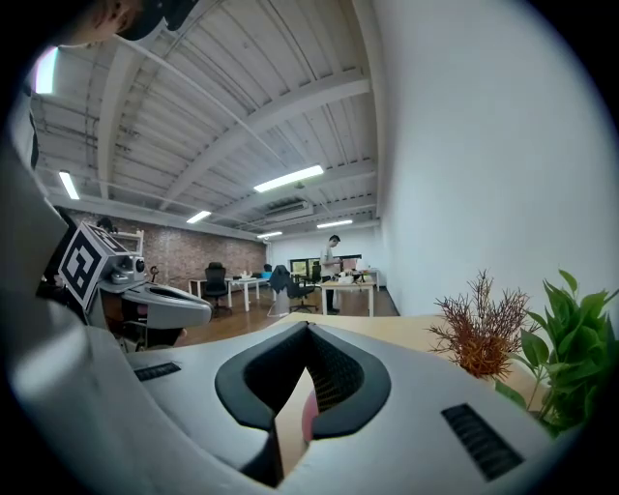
depth margin point 243,237 over point 389,189: 3.4 metres
point 188,246 depth (from camera): 4.9 metres
point 227,233 observed depth: 6.0 metres
front-most of point 367,300, point 371,313: Point 371,313
point 374,133 distance from viewpoint: 2.2 metres
straight-line distance point 374,133 to point 371,313: 3.1 metres
3D dist point 188,246 to point 243,237: 2.3 metres
